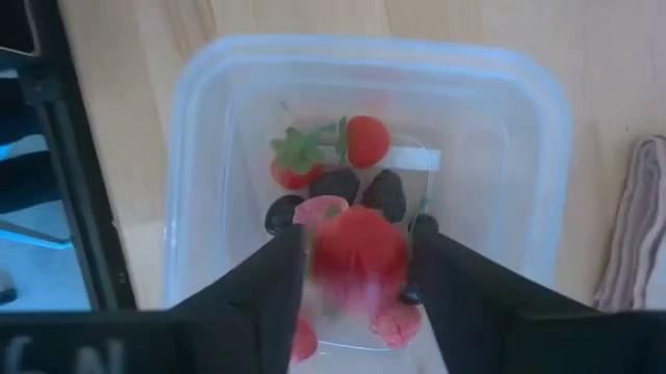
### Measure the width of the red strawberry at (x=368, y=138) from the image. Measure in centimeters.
2.1

